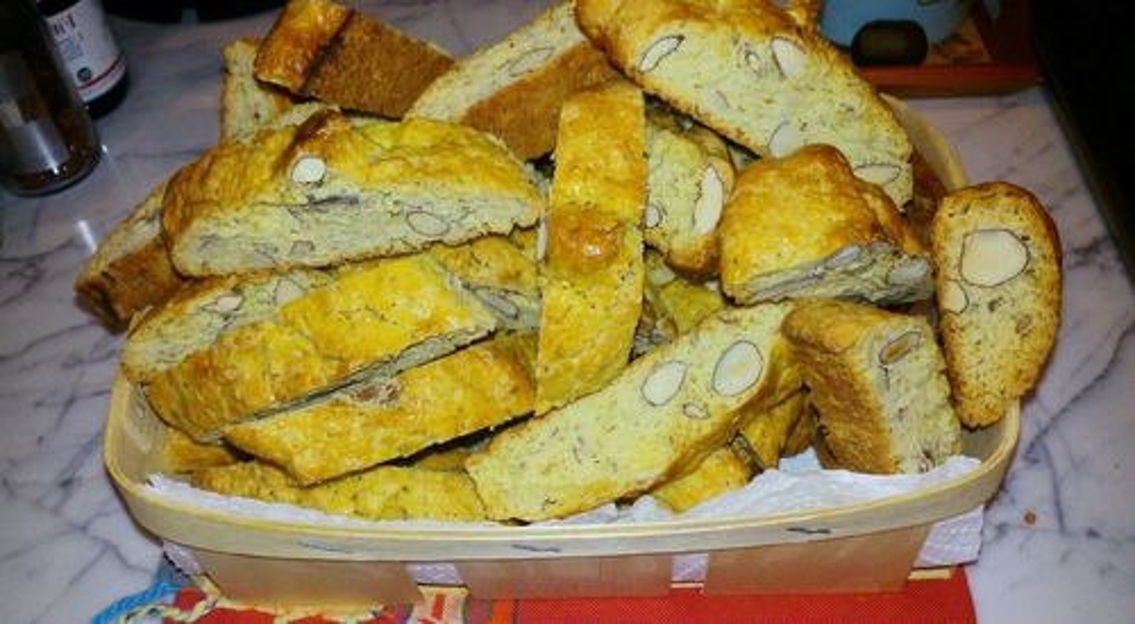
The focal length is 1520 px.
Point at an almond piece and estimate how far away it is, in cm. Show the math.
Position in the image: (993, 257)
Endpoints: (959, 266), (1027, 250)
Apparent span = √((1027 - 959)² + (266 - 250)²) = 70 px
Physical span ≈ 2.0 cm
Depth = focal length · physical span / apparent span = 1520 · 2.0 / 70 = 43.4 cm
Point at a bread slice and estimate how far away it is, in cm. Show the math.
Position in the image: (343, 194)
Endpoints: (162, 216), (525, 175)
Apparent span = √((525 - 162)² + (216 - 175)²) = 365 px
Physical span ≈ 10.5 cm
Depth = focal length · physical span / apparent span = 1520 · 10.5 / 365 = 43.7 cm
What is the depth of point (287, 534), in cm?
41.7
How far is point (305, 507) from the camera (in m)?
0.440
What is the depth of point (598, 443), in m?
0.434
